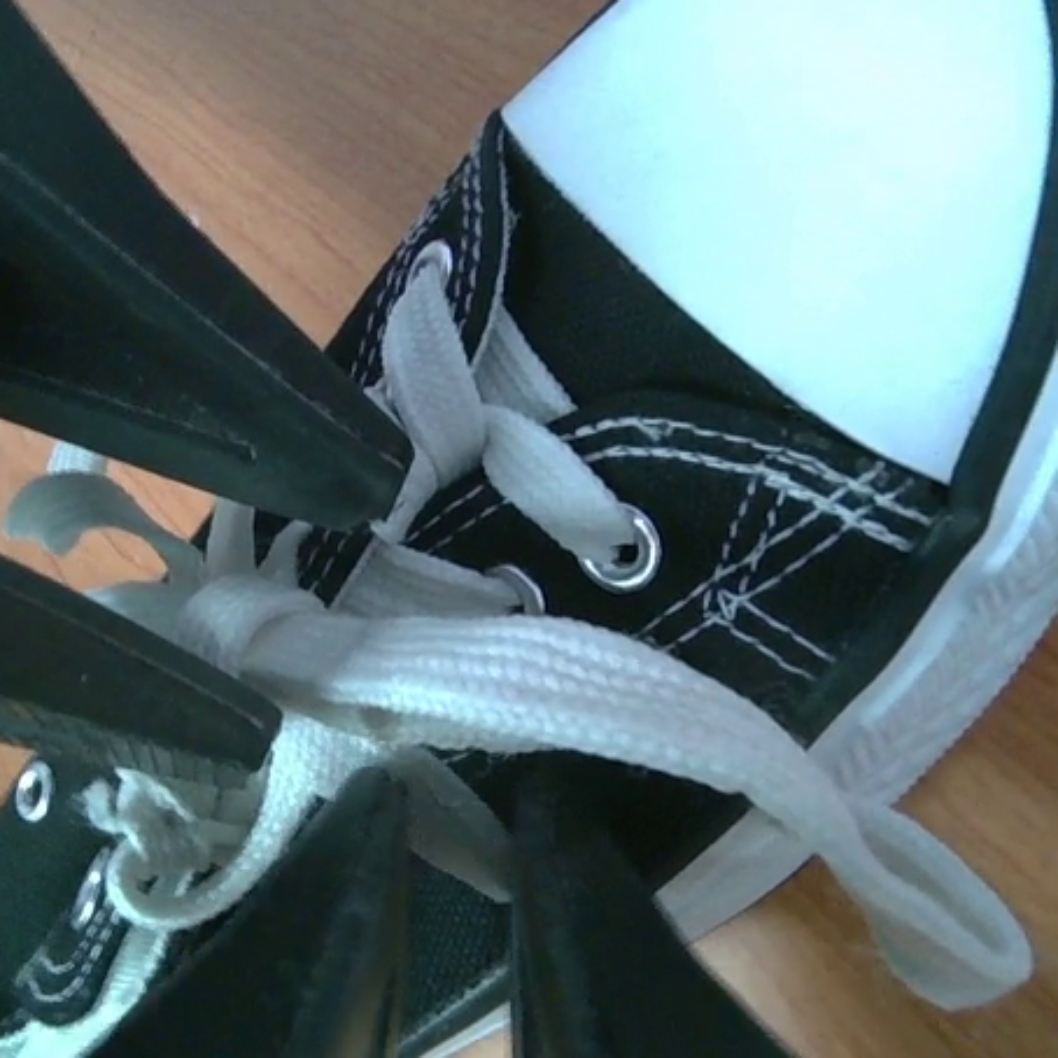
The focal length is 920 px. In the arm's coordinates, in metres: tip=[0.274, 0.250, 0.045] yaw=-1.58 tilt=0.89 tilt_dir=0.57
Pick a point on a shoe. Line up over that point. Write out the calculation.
Shoe: at (774, 336)
Going straight down, the gripper lands at: (468, 820)
Offset right in the picture ≈ 0.036 m
Offset up in the picture ≈ 0.045 m
Picture right, in the arm's axes = (cos(yaw), sin(yaw)) = (cos(-1.58), sin(-1.58)) = (-0.009, -1.000)
Picture up, in the arm's axes = (-sin(yaw), cos(yaw)) = (1.000, -0.009)
Move = offset right * picture right + offset up * picture up = 0.036 * (-0.009, -1.000) + 0.045 * (1.000, -0.009) = (0.045, -0.036) m
New position = tip + move = (0.274, 0.250) + (0.045, -0.036) = (0.319, 0.214) m
Length of the move = sqrt(0.045^2 + (-0.036)^2) = 0.058 m
Lined up before the move (within 0.02 m)? 0.058 >= 0.02, so no
